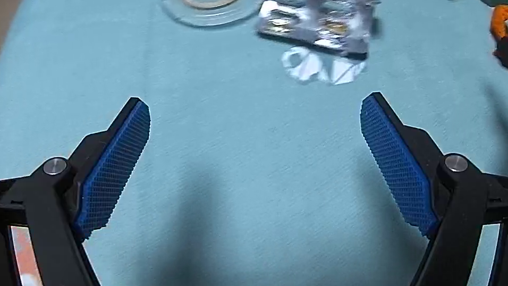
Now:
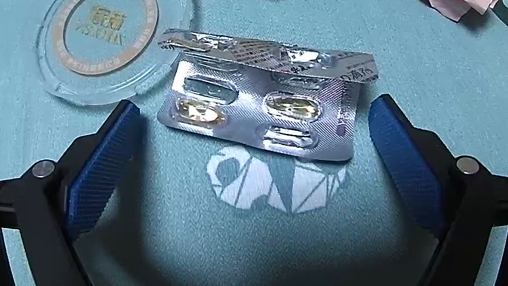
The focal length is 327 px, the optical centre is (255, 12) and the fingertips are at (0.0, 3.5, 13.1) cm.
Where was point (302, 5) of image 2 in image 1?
out of view
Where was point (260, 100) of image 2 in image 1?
[315, 21]
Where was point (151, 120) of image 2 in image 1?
[247, 32]
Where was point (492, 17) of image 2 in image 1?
out of view
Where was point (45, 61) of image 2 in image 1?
[169, 2]
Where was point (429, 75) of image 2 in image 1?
[416, 20]
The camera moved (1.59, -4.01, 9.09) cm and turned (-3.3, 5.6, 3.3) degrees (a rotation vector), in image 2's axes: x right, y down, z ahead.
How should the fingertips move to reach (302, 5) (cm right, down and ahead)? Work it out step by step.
Match in image 1: out of view, so can't triangulate
Depth ≈ 15.0 cm
Right of the camera = (x − centre x) × depth ÷ focal length = (302 − 255) × 15.0 ÷ 327 = 2.2 cm
Down from the camera = (y − centre y) × depth ÷ focal length = (5 − 12) × 15.0 ÷ 327 = -0.3 cm
From the fingertips = (right, down, depth) − fingertips = (2.2, -0.3, 15.0) − (0.0, 3.5, 13.1) = (2.2, -3.8, 1.9) cm
Between the fingers? no
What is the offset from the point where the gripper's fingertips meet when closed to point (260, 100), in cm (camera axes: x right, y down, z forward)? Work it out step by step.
Match in image 1: (315, 21)
Lens distortion: small
With the camera's turn undone = (315, 21) rotated by (3.3, -5.6, -3.3) degrees = (282, 0)
Disparity in y = 0 − 100 = -100 px
Pixels from centre = 0 − 12 = -12 px
Depth = (focal length × move down − pixels from centre × move ahead) ÷ disparity = (327 × (-4.01) − (-12) × 9.09) ÷ (-100) = (-1311.27 − (-109.08)) ÷ (-100) = -1202.19 ÷ (-100) = 12.0 cm
Right of the camera = (x − centre x) × depth ÷ focal length = (260 − 255) × 12.0 ÷ 327 = 0.2 cm
Down from the camera = (y − centre y) × depth ÷ focal length = (100 − 12) × 12.0 ÷ 327 = 3.2 cm
From the fingertips = (right, down, depth) − fingertips = (0.2, 3.2, 12.0) − (0.0, 3.5, 13.1) = (0.2, -0.3, -1.1) cm
Between the fingers? yes
